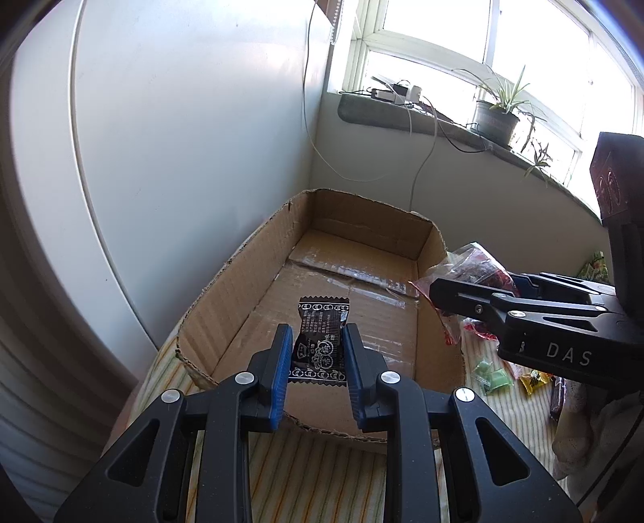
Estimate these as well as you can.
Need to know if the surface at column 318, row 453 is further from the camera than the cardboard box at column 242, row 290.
nope
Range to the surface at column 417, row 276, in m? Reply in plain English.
The range from the camera to the surface at column 417, row 276 is 0.286 meters.
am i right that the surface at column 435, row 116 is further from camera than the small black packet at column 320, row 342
yep
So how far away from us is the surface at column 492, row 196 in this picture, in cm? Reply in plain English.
The camera sees the surface at column 492, row 196 at a depth of 56.0 centimeters.
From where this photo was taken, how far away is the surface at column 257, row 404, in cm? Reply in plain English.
Looking through the camera, the surface at column 257, row 404 is about 7.0 centimeters away.
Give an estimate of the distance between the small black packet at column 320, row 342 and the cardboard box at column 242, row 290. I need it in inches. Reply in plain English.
The small black packet at column 320, row 342 and the cardboard box at column 242, row 290 sit about 3.9 inches from each other.
